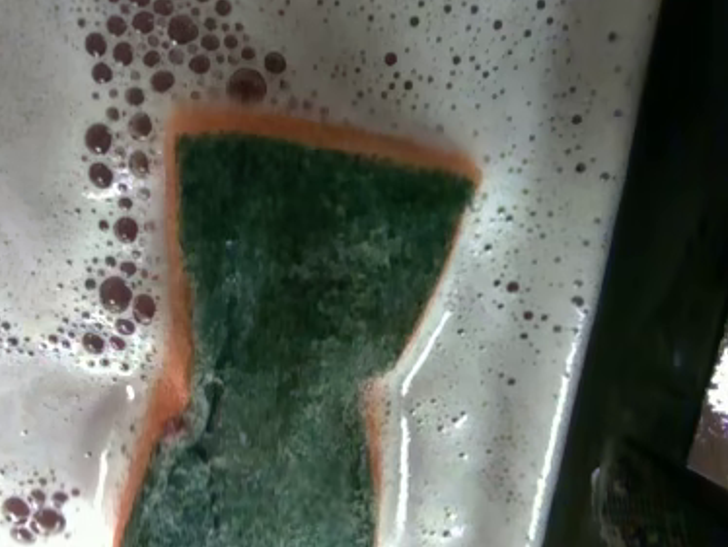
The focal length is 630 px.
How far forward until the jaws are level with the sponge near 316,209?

around 3.4 cm

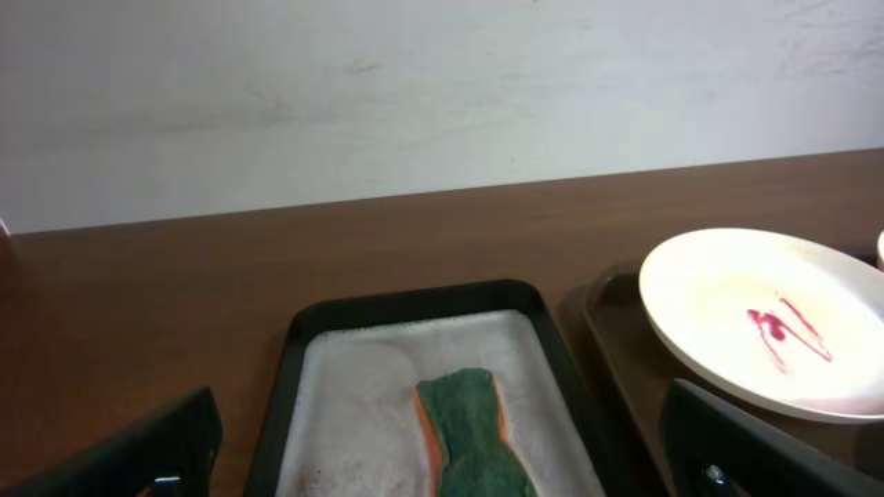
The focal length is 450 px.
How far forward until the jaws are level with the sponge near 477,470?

around 9.8 cm

